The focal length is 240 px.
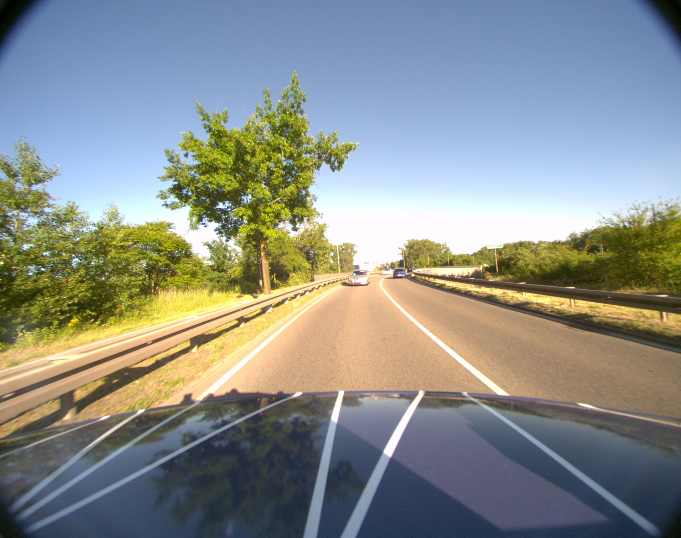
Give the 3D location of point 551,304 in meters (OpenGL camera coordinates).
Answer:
(7.07, -1.09, -8.08)

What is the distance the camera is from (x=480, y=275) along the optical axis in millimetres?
18088

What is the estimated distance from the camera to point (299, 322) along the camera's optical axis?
773cm

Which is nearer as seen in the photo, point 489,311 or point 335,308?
point 489,311

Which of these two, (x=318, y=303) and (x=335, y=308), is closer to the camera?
(x=335, y=308)

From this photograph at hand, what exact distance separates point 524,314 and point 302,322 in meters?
7.06

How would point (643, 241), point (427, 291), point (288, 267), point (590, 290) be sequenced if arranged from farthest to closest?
1. point (288, 267)
2. point (427, 291)
3. point (590, 290)
4. point (643, 241)

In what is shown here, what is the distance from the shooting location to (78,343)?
22.1ft

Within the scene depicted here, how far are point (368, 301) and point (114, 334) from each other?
31.6 ft

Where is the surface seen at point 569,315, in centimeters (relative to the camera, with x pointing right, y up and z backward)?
(623, -120, -655)

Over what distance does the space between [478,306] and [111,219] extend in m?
16.2

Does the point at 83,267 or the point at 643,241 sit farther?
the point at 83,267

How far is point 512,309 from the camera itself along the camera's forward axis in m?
8.30

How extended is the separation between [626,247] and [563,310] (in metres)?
4.26

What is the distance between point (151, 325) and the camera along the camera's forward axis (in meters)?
8.65

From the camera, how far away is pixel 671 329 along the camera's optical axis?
194 inches

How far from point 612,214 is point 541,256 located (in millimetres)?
5891

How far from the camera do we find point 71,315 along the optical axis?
8.09 meters

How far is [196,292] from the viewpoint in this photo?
16840 mm

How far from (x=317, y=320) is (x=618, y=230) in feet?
38.8

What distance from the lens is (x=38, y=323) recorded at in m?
6.72

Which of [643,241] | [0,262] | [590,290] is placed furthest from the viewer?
[590,290]

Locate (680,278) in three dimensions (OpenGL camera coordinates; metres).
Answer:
(10.91, -0.22, -7.70)
